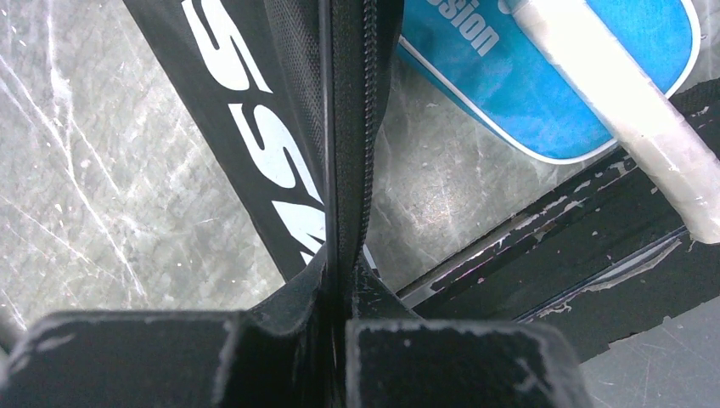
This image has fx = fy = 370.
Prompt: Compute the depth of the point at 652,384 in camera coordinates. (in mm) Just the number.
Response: 261

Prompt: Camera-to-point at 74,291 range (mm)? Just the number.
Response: 305

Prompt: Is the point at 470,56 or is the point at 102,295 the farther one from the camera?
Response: point at 102,295

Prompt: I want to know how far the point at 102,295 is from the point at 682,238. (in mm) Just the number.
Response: 426

